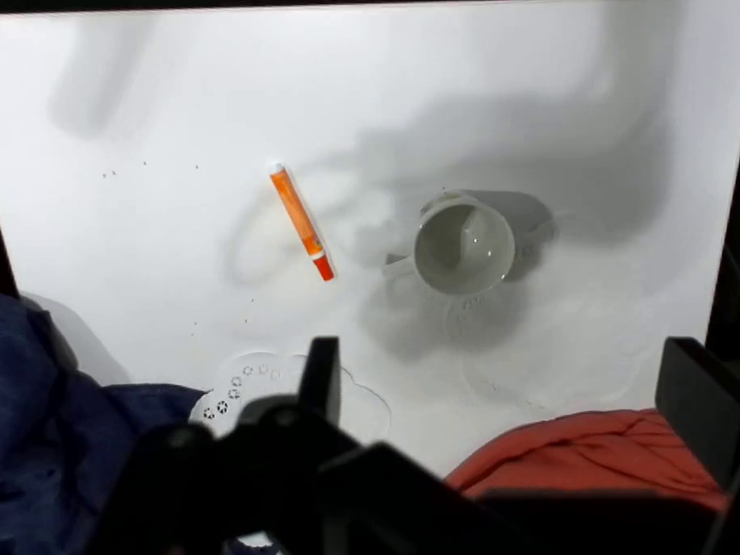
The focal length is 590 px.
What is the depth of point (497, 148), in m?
0.605
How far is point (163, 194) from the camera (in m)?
0.604
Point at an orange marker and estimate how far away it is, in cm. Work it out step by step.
Pixel: (302, 221)
Endpoints: (276, 169), (330, 280)
Span in the image = sqrt((330 - 276)**2 + (280 - 169)**2) = 123 px
Real span ~ 12.9 cm
Distance = focal length * real span / span in the image = 590 * 12.9 / 123 = 61.9 cm
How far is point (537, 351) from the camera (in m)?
0.698
